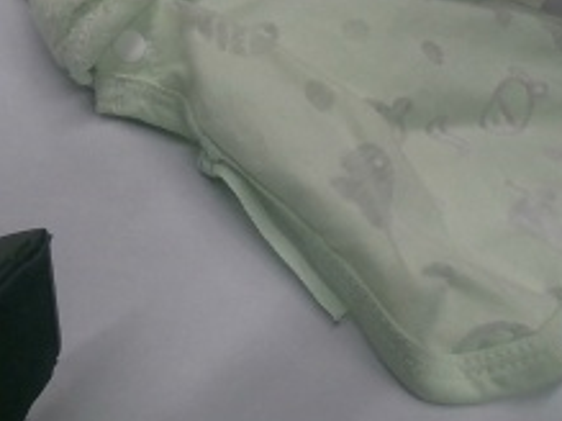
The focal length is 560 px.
- Of the two, the point at [80, 409] and the point at [311, 222], which is closest to the camera?
= point at [80, 409]
- How far off is the point at [473, 360] from whoever took this picture in cm?
= 13.3
- Does the point at [68, 263] or the point at [381, 139] sit farther from the camera?
= point at [381, 139]
- Tell me how far into the scene the point at [560, 340] sits, measured from the camera. I need it in cm.
= 14.4
- Tell me how far into the scene the point at [42, 224] sits, measured from the camera. I need it in cm.
= 12.8
- The point at [473, 360] from the point at [42, 224], distance in cm?
= 10.6
